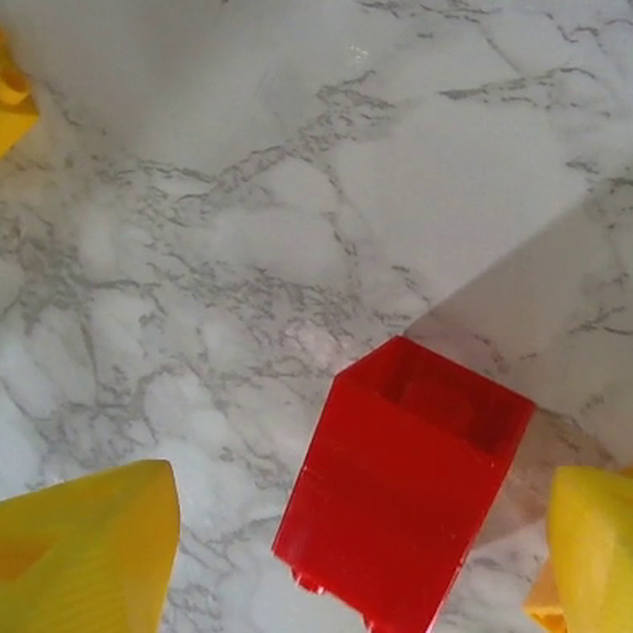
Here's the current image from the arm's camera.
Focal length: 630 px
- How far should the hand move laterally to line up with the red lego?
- right by 0.6 cm
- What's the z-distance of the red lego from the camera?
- about 10.3 cm
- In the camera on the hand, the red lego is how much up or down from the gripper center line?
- down by 0.8 cm
